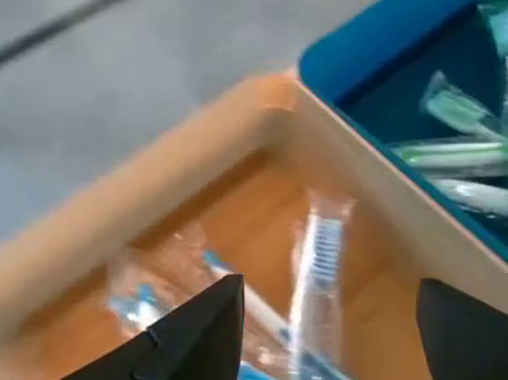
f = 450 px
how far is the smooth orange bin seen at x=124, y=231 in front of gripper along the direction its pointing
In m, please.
0.116 m.
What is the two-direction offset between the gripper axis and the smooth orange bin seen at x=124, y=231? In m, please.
Left by 0.096 m, then down by 0.024 m.
